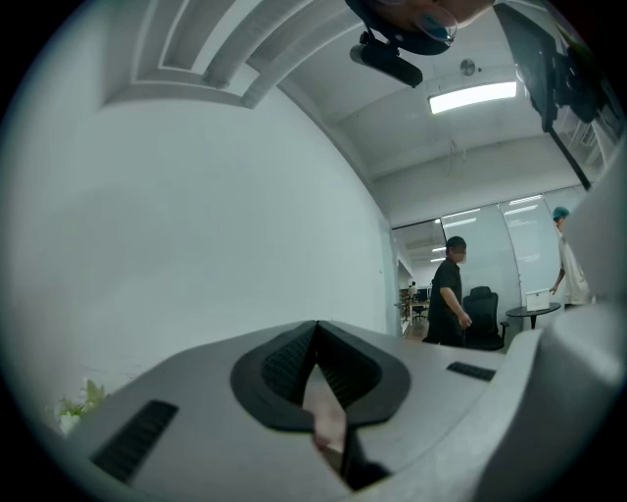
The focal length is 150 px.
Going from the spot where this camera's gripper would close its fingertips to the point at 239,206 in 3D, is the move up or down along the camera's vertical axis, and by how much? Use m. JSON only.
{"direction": "up", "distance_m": 0.204}

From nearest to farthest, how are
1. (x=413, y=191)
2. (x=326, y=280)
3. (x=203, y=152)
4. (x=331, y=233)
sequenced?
(x=203, y=152), (x=326, y=280), (x=331, y=233), (x=413, y=191)

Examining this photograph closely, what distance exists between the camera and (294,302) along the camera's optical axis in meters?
0.600

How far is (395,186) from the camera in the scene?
2.419m

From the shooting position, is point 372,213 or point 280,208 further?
point 372,213

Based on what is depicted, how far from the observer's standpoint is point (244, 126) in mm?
512

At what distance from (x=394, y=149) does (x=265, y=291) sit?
9.285 feet

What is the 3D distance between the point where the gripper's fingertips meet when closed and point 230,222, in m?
0.457

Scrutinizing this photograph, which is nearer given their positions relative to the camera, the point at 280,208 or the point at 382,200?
the point at 280,208

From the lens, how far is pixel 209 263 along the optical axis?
1.223 feet

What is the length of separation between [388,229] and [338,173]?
1560 mm

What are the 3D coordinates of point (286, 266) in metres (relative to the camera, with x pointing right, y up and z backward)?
(-0.113, -0.069, -0.604)

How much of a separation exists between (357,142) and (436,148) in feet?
4.458

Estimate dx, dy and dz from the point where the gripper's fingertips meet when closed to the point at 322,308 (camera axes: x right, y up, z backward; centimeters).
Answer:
(3.9, -25.4, -63.0)

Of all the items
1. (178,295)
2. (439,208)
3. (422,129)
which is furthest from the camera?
(439,208)

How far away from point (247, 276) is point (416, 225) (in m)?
2.799

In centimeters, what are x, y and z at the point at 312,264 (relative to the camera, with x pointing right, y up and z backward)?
(-0.9, -7.4, -73.4)

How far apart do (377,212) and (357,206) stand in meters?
0.914

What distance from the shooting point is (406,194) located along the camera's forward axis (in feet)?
7.554

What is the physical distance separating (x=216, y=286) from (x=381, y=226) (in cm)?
224.8

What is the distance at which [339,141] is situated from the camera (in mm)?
1793

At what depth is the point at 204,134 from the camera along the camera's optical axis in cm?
37.5

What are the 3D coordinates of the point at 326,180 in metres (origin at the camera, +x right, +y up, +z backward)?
(0.093, 0.497, -1.010)

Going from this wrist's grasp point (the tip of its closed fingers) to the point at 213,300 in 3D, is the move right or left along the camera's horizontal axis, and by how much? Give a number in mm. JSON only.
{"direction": "left", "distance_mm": 295}

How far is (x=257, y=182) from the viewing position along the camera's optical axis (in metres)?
0.543

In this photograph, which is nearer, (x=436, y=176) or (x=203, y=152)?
(x=203, y=152)

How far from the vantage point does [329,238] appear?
0.905 m
